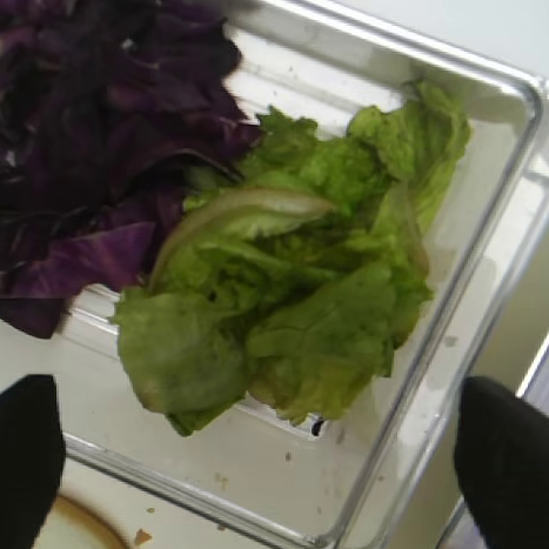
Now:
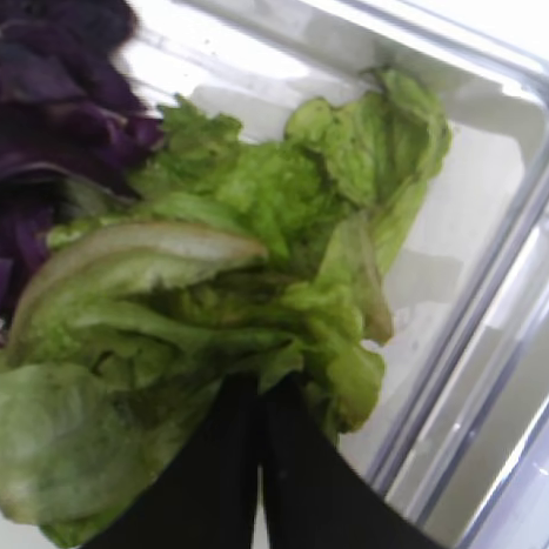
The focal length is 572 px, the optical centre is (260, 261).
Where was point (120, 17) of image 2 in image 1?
[230, 54]
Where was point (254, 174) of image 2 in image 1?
[327, 157]
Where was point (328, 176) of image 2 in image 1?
[380, 162]
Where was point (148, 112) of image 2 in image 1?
[248, 120]
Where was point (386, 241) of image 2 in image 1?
[423, 208]
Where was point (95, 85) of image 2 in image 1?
[215, 100]
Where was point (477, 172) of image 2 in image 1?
[495, 159]
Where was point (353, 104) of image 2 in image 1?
[398, 110]
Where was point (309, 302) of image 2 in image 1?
[366, 245]
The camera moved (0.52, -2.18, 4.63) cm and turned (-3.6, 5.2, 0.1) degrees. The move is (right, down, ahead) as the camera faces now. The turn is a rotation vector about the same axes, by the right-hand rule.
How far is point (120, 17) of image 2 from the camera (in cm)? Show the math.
In image 1: (230, 54)
Lens distortion: small
Without the rotation = (230, 54) rotated by (3.6, -5.2, -0.1) degrees = (176, 10)
Parallax in x = 176 - 120 = 56 px
Pixels from centre = 176 - 260 = -84 px
Depth = (focal length * move right - pixels from centre * move ahead) / parallax = (572 * 0.52 - (-84) * 4.63) / 56 = (297.44 - (-388.92)) / 56 = 686.36 / 56 = 12.3 cm
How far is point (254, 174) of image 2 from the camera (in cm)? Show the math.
In image 1: (327, 157)
Lens distortion: small
Without the rotation = (327, 157) rotated by (3.6, -5.2, -0.1) degrees = (275, 120)
Parallax in y = 120 - 174 = -54 px
Pixels from centre = 120 - 261 = -141 px
Depth = (focal length * move down - pixels from centre * move ahead) / parallax = (572 * (-2.18) - (-141) * 4.63) / (-54) = (-1246.96 - (-652.83)) / (-54) = -594.13 / (-54) = 11.0 cm
